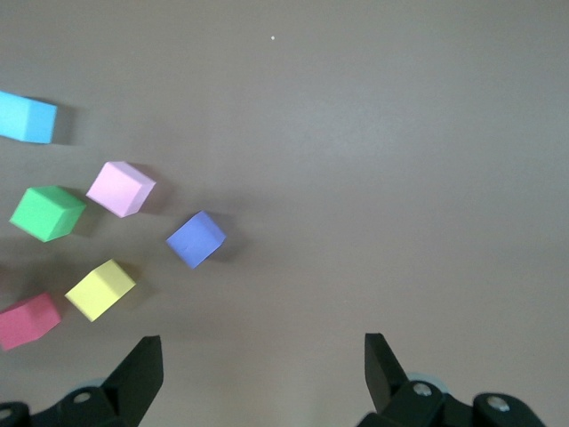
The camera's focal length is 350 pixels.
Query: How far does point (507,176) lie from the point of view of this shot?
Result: about 57.5 centimetres
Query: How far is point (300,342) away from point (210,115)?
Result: about 42.3 centimetres
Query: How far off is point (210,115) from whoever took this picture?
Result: about 55.1 centimetres
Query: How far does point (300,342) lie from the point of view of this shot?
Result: about 61.8 centimetres
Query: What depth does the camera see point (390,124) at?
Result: about 55.8 centimetres
